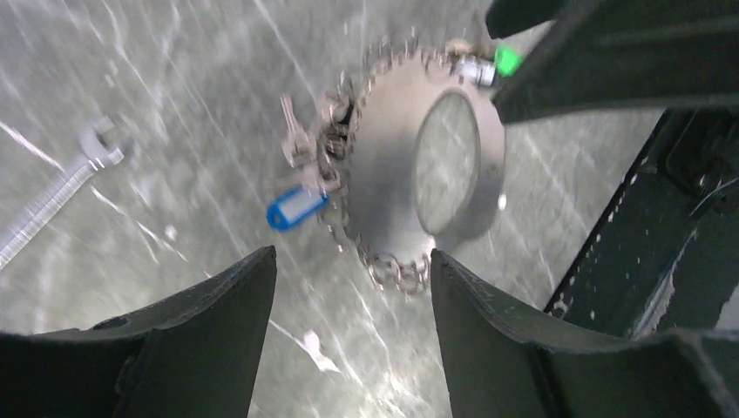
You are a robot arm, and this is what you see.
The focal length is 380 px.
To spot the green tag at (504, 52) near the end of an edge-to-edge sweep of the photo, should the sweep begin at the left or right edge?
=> left
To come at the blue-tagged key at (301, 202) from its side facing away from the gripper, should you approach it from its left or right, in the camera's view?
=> left
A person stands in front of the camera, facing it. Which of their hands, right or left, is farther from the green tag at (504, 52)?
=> right
